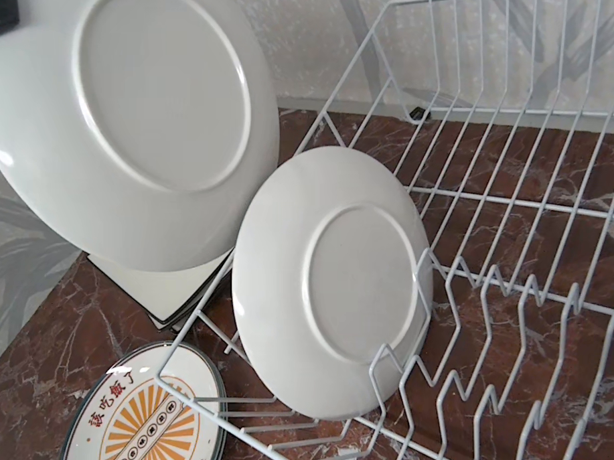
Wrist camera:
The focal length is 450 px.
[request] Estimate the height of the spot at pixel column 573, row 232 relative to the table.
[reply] 0.000 m
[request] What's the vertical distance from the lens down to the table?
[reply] 0.377 m
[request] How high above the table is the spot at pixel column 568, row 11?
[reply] 0.087 m
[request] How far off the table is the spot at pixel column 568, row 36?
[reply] 0.064 m
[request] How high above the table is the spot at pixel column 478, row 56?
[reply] 0.046 m
